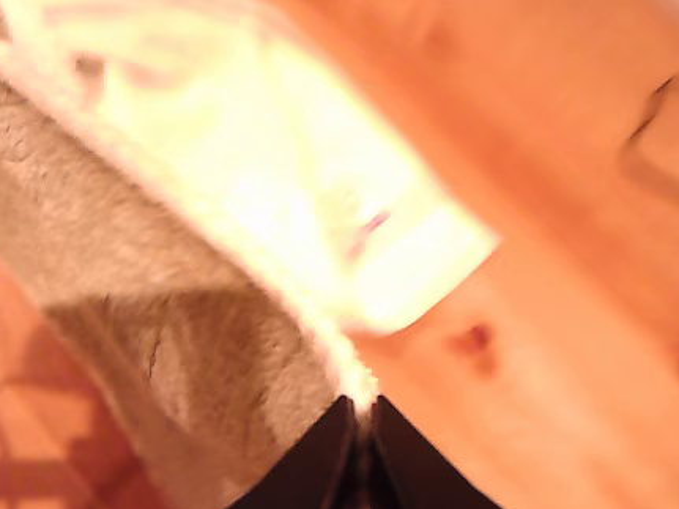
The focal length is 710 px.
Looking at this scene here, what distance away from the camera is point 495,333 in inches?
15.62

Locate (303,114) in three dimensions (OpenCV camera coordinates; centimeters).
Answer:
(-2.2, -8.5, 43.3)

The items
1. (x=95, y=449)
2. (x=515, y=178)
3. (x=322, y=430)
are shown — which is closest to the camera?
(x=322, y=430)

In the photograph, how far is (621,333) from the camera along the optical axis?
0.407 meters

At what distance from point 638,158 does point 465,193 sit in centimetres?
12.2

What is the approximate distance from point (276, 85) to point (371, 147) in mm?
68

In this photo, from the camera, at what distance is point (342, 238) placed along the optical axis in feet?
1.314

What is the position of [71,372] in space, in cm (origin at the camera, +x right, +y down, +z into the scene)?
(-13.3, 5.9, 36.0)

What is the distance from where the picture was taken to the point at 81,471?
0.342 meters

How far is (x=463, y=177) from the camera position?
436 mm

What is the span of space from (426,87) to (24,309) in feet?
0.886

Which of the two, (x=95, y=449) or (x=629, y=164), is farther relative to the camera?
(x=629, y=164)

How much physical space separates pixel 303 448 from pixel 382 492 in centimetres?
1.3

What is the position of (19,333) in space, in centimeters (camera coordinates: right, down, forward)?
(-16.1, 4.0, 36.4)

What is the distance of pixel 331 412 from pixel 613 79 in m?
0.432

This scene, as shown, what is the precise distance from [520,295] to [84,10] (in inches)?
11.82

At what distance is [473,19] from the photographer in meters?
0.487

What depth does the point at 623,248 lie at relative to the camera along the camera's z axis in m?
0.430

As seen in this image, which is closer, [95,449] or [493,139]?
[95,449]

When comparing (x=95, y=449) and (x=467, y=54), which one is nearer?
(x=95, y=449)

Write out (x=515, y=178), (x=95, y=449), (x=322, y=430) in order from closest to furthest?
1. (x=322, y=430)
2. (x=95, y=449)
3. (x=515, y=178)

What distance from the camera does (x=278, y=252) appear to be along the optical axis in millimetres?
387

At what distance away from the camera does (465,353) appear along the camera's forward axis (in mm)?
389
